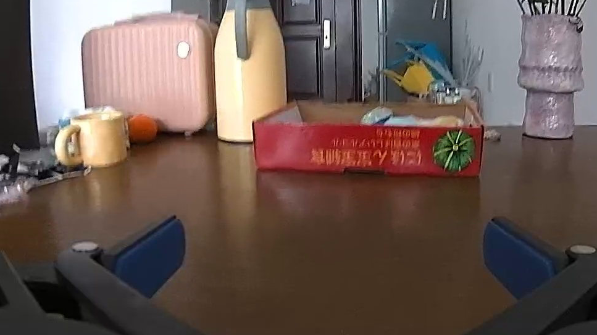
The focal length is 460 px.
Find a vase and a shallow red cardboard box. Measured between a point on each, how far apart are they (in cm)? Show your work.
Vase: at (552, 37), depth: about 79.4 cm
Shallow red cardboard box: at (312, 135), depth: about 64.6 cm
Difference across the image: about 47.3 cm
Depth difference = 79.4 - 64.6 = 14.8 cm
Straight-line distance = sqrt(difference across the image^2 + depth difference^2) = sqrt(47.3^2 + 14.8^2) = 49.6 cm
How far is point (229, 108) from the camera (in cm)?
85.6
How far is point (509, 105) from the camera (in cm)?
187.6
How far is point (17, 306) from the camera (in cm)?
6.2
